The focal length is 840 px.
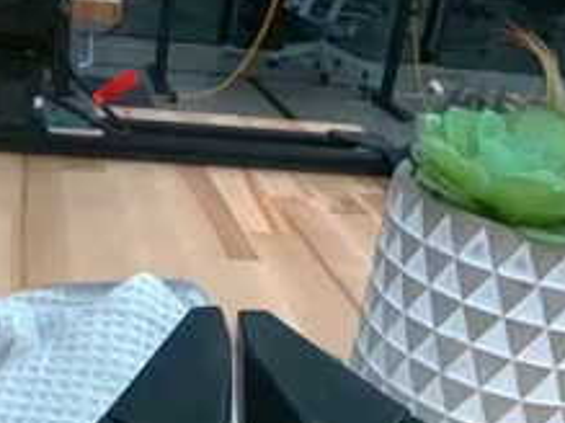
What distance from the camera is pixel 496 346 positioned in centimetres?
37.9

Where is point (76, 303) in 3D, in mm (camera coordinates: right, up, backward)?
(-113, -50, -448)

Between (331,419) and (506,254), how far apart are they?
30.4 cm

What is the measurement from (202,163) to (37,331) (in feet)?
1.29

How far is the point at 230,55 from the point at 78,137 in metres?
3.55

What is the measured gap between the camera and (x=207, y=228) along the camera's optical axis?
0.65 m

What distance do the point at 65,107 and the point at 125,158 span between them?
7.3 cm

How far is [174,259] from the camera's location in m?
0.59

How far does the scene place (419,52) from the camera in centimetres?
461.9

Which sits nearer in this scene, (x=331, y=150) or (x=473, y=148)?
(x=473, y=148)

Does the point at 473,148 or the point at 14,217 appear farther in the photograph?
the point at 14,217

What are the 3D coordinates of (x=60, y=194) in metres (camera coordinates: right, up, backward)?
(-0.179, 0.014, -0.659)

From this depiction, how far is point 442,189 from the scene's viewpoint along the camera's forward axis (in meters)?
0.38

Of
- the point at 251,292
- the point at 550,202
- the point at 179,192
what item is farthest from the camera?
the point at 179,192

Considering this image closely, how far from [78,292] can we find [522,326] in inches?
9.21

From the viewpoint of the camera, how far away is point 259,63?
431.4 centimetres

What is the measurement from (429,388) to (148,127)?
0.48 m

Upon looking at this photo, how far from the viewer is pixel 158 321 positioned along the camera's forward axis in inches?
15.67

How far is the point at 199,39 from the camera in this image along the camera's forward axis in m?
4.18

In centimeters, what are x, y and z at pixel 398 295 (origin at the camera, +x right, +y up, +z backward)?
(5.2, -3.9, -40.3)

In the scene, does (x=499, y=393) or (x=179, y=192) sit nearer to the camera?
(x=499, y=393)

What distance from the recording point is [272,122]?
908 mm

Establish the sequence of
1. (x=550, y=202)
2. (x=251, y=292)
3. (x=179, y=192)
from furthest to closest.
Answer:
(x=179, y=192)
(x=251, y=292)
(x=550, y=202)
